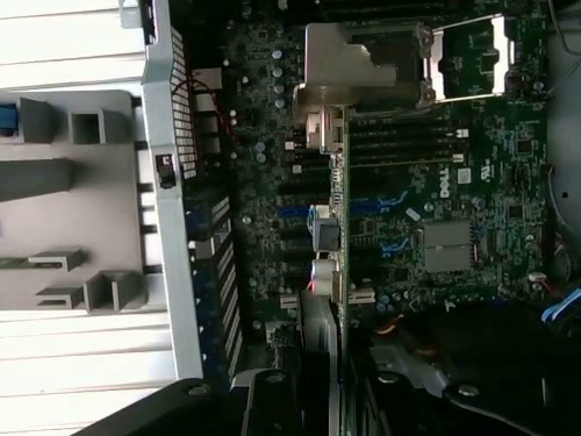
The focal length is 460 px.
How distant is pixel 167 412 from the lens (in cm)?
9.1

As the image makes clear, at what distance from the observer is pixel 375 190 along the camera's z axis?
16.16 inches

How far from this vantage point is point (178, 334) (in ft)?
0.91

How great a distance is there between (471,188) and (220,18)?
0.878ft

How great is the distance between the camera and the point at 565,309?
328mm

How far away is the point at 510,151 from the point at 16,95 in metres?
0.45

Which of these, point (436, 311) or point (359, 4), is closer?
point (359, 4)

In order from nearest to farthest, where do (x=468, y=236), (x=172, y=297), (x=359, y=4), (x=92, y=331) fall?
(x=172, y=297), (x=359, y=4), (x=468, y=236), (x=92, y=331)

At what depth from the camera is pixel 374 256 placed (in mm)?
421

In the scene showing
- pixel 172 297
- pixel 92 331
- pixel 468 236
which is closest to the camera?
pixel 172 297

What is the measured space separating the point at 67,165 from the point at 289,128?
0.690ft

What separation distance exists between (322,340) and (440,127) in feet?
1.01

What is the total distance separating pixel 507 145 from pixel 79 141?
0.37 metres

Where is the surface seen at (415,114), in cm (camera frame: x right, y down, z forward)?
(11.0, -9.1, 39.8)

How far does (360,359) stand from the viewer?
0.12 m

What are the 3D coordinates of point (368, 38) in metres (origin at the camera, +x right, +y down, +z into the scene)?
(0.068, -0.154, 0.390)

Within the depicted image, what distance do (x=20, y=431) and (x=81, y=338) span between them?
0.13 metres

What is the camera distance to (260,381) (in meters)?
0.11

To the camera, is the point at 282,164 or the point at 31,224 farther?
the point at 31,224

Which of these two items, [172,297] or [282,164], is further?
[282,164]

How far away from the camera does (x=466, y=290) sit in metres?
0.42

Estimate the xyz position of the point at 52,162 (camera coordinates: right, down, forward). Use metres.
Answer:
(-0.210, -0.049, 0.403)

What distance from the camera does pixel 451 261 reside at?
414 mm
